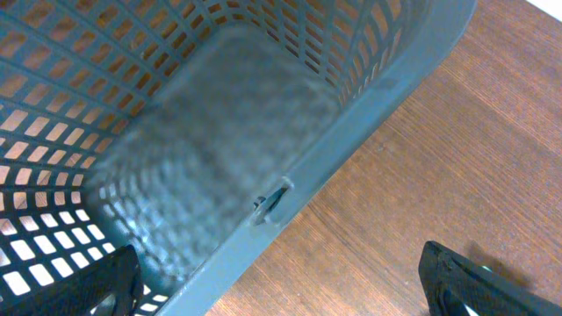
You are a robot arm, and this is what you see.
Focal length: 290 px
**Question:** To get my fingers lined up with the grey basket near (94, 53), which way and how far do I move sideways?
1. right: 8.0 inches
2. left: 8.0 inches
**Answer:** 2

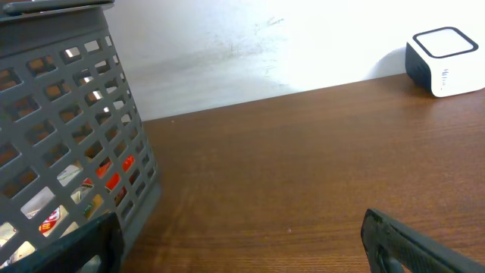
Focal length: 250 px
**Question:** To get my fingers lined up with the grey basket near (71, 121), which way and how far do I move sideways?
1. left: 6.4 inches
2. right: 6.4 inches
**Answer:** 1

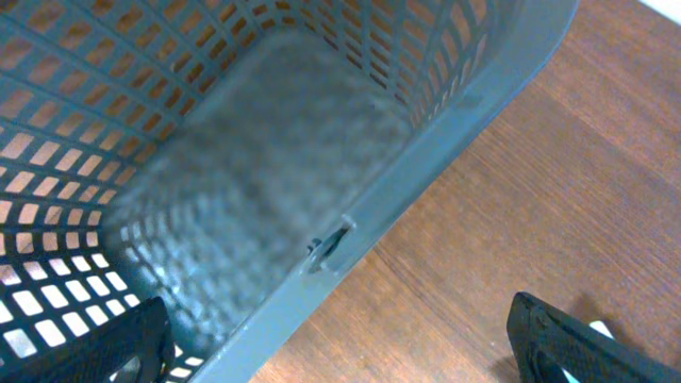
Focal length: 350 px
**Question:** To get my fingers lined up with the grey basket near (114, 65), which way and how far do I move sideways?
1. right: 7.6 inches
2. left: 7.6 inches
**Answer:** 2

